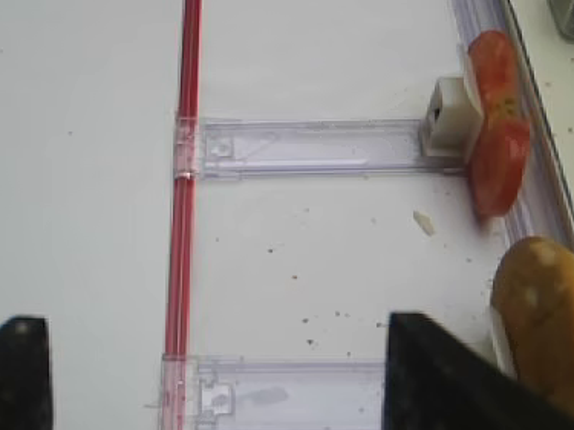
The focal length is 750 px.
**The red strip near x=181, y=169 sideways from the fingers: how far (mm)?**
Estimate: 15 millimeters to the left.

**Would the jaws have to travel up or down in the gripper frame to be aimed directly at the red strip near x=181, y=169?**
Move down.

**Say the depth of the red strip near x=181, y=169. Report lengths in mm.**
About 401 millimeters from the camera.

